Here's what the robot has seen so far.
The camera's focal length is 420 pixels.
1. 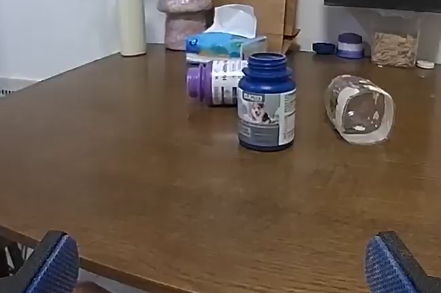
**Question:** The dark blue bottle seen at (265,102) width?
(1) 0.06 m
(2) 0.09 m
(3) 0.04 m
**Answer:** (1)

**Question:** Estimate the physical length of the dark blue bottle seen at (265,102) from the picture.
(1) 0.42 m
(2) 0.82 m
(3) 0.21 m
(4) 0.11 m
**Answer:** (4)

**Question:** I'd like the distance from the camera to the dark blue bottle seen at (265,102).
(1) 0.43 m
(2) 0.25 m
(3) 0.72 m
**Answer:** (1)

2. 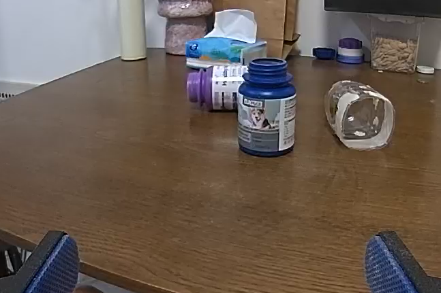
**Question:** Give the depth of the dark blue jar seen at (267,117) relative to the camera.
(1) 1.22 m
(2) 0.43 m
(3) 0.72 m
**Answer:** (2)

